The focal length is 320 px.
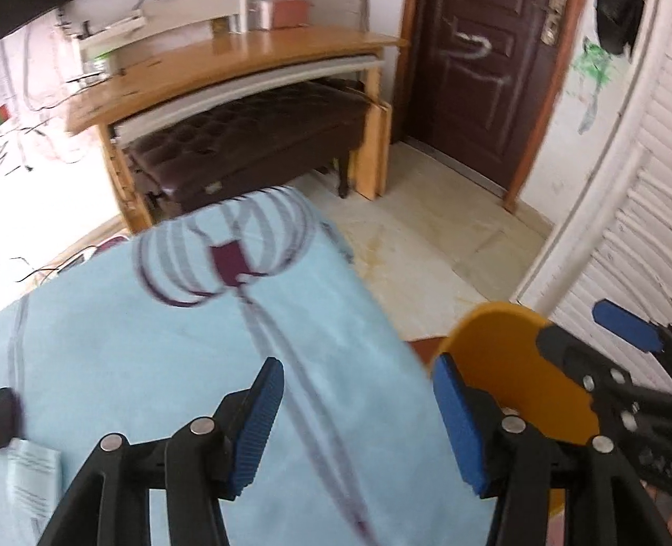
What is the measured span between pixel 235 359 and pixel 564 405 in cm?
38.5

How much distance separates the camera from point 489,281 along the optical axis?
3.839ft

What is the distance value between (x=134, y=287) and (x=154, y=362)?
65 millimetres

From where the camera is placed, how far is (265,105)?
1047mm

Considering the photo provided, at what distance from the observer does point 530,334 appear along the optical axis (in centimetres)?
32.3

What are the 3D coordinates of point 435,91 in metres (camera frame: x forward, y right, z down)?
(1.506, 0.529, -0.996)

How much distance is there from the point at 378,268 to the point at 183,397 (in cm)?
108.1

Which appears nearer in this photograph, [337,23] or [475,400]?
[475,400]

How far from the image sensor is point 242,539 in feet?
0.356

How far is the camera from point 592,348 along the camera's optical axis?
0.357ft

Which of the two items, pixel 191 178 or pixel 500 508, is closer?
pixel 500 508

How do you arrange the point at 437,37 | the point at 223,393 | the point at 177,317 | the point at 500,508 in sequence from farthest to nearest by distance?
the point at 437,37
the point at 177,317
the point at 223,393
the point at 500,508

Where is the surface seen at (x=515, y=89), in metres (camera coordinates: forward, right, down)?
(1.156, 0.819, -0.867)

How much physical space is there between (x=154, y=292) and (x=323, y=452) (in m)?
0.152

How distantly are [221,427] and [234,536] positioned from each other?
90mm

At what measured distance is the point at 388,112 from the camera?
1163mm

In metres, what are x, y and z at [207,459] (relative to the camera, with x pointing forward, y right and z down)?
(0.065, -0.032, 0.045)

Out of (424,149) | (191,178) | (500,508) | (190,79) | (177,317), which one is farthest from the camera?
(424,149)

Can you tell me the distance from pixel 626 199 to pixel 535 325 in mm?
223

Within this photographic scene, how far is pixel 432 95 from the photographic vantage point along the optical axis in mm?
1533

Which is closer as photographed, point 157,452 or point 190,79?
point 157,452

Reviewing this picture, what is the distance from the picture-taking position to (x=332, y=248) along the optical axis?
0.228 m

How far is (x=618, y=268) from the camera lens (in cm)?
31.9
